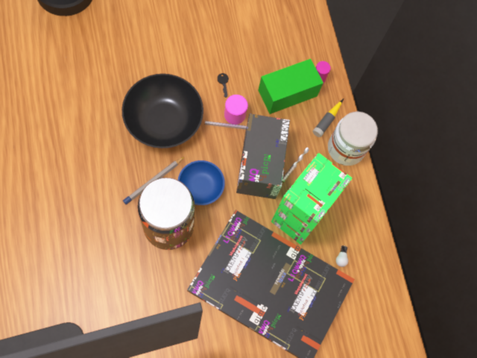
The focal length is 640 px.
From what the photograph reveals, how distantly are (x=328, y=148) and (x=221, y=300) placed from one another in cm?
33.3

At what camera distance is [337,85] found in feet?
3.91

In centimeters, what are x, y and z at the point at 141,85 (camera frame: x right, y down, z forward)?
(-17.2, -16.5, 112.4)

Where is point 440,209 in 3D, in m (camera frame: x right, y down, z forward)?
(0.527, 0.079, 1.656)

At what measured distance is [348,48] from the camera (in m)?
2.21

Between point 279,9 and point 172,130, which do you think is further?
point 279,9

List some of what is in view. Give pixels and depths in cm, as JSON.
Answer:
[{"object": "block", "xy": [290, 86], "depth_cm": 112.1}]

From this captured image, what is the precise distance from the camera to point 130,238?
3.517 feet

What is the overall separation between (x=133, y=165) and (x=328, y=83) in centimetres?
39.2

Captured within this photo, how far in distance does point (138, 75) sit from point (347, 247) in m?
0.49

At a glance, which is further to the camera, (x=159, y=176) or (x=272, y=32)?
(x=272, y=32)

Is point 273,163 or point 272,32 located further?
point 272,32

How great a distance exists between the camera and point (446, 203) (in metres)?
1.62

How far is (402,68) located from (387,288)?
0.85 metres

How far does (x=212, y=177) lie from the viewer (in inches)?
43.72

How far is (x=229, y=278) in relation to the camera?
41.23 inches

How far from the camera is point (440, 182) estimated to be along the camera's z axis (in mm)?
1629

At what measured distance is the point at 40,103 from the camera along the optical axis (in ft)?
3.72
